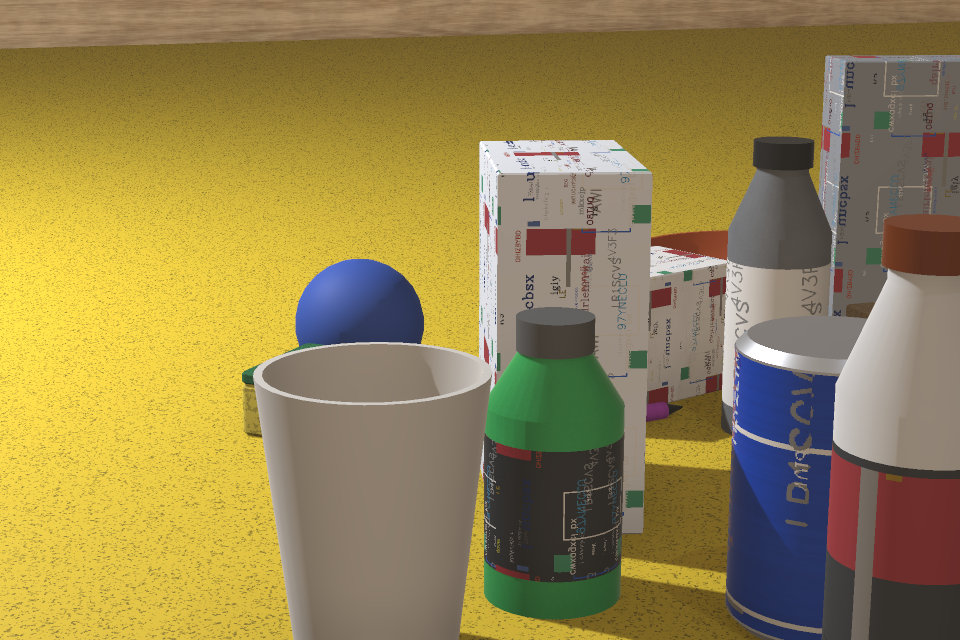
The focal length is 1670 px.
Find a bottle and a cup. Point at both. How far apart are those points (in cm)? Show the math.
Bottle: pixel (553, 473), depth ≈ 61.9 cm
Cup: pixel (374, 484), depth ≈ 54.8 cm
Offset across the image ≈ 6.2 cm
Depth offset = 61.9 - 54.8 = 7.1 cm
Straight-line distance = √(offset across the image² + depth offset²) = √(6.2² + 7.1²) = 9.4 cm
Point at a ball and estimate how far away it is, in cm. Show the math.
Position in the image: (359, 306)
Opposite edges: (298, 302), (419, 300)
Span in pixels = √((419 - 298)² + (302 - 300)²) = 121 px
Actual span ≈ 6.7 cm
Depth = focal length · actual span / span in pixels = 1670 · 6.7 / 121 = 92.5 cm
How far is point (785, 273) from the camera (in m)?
0.825
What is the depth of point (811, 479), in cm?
58.5
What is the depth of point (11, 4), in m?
3.345
